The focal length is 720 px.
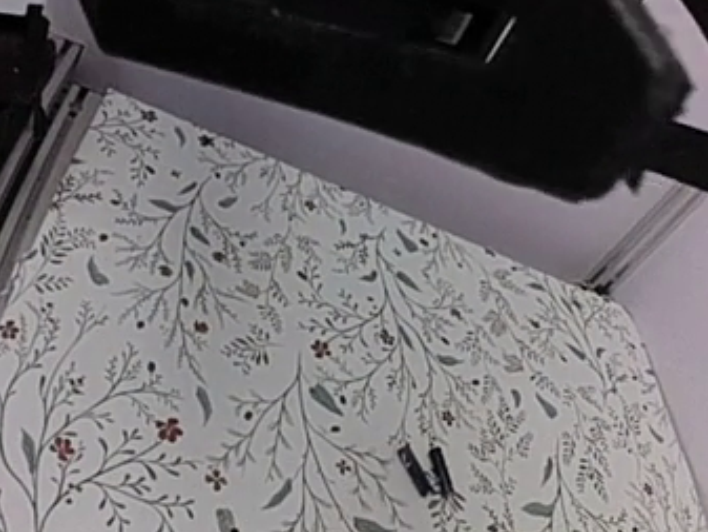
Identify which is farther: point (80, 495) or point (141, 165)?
point (141, 165)

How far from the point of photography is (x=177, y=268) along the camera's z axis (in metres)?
0.571

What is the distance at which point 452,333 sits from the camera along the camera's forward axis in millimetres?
692

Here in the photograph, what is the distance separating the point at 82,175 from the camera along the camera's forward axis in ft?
1.907

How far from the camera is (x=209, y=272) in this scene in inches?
23.13

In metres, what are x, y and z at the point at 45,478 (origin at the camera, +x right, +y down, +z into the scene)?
(-0.189, 0.130, 0.399)

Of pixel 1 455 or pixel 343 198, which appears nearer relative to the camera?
pixel 1 455

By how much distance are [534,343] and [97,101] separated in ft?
1.688

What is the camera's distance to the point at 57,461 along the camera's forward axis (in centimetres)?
41.1

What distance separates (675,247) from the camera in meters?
0.868

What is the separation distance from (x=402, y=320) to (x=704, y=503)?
0.403 metres

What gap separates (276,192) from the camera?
0.703 meters

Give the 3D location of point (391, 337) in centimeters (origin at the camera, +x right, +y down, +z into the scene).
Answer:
(3.4, 6.5, 64.7)

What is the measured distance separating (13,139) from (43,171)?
0.046 meters

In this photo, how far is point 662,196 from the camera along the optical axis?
0.870 meters

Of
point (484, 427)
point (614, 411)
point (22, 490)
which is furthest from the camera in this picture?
point (614, 411)

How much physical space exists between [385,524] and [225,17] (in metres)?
0.476

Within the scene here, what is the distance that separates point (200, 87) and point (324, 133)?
14.4cm

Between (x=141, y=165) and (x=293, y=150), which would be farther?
(x=293, y=150)

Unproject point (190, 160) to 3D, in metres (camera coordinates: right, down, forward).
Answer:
(-0.157, -0.098, 0.669)

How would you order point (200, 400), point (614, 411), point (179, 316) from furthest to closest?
point (614, 411) > point (179, 316) > point (200, 400)

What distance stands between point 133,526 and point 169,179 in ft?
1.074

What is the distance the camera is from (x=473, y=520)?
0.544 m
